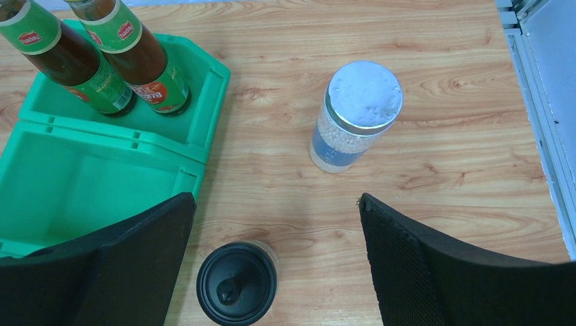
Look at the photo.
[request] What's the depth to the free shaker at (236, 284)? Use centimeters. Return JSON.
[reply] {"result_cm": 20.0}
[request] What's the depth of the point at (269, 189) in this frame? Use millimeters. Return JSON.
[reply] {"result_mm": 350}
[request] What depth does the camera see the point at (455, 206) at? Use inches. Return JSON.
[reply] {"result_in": 13.6}
